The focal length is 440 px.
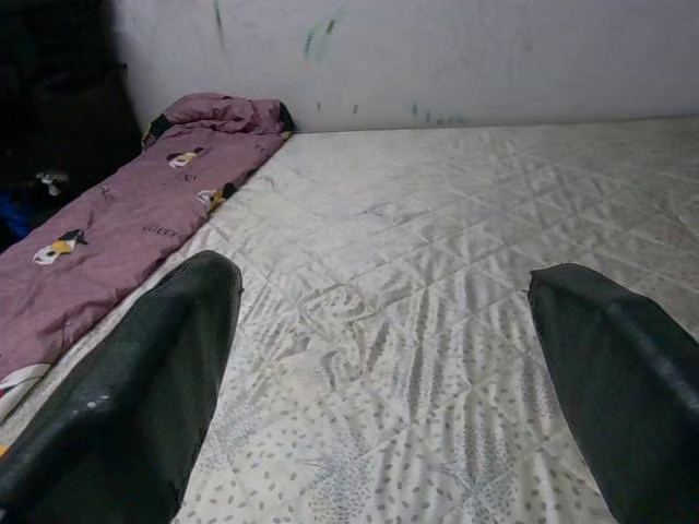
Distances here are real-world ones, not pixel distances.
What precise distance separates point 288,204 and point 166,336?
0.967 m

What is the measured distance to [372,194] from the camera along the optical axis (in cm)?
100.8

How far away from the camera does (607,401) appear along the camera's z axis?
0.075 metres

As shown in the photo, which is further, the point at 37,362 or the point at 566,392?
the point at 37,362

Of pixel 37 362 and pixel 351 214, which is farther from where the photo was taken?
pixel 351 214

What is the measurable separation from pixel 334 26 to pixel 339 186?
1.718 feet

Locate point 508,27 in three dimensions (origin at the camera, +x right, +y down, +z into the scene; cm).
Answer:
(42.7, -61.5, 116.1)

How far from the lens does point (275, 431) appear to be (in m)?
0.527

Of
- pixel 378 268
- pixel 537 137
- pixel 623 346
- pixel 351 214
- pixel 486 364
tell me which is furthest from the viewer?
pixel 537 137

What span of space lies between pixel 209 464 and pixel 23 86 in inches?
44.95

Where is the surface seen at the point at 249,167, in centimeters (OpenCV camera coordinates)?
(-26.0, -24.9, 118.6)

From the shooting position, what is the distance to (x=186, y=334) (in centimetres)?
7.1

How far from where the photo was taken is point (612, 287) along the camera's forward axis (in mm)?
82

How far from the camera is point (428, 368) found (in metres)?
0.578

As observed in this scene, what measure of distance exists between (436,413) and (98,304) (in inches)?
23.17

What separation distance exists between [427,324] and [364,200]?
42.0 centimetres

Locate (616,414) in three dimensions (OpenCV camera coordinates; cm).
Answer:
(4.4, 2.5, 7.2)

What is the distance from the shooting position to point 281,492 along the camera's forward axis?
465 millimetres

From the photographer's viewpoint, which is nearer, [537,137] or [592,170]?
[592,170]

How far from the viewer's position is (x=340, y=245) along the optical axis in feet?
2.789

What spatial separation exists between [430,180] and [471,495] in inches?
28.65

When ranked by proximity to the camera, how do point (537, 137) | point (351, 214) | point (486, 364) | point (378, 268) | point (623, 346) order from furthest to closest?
1. point (537, 137)
2. point (351, 214)
3. point (378, 268)
4. point (486, 364)
5. point (623, 346)

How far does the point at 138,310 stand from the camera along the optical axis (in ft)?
0.234
